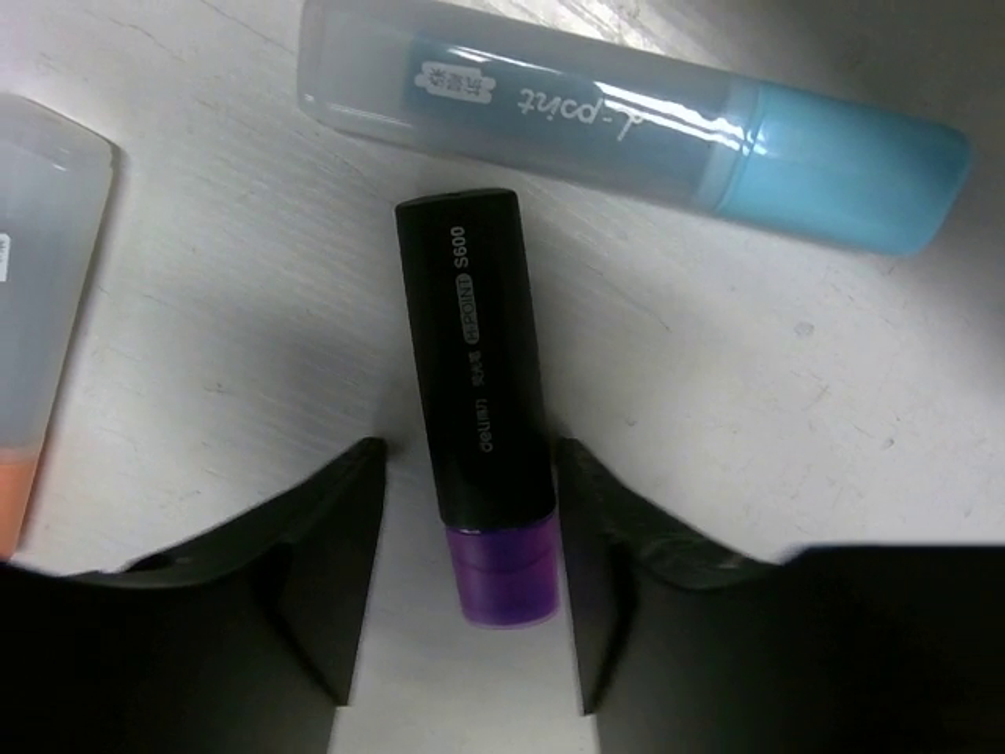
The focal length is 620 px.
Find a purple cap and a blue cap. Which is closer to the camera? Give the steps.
Purple cap: at (507, 577), depth ≈ 14.8 cm
Blue cap: at (848, 168), depth ≈ 10.7 cm
Depths: 10.7 < 14.8
Closer: blue cap
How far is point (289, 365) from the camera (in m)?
0.141
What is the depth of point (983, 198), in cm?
12.5
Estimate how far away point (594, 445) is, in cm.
15.1
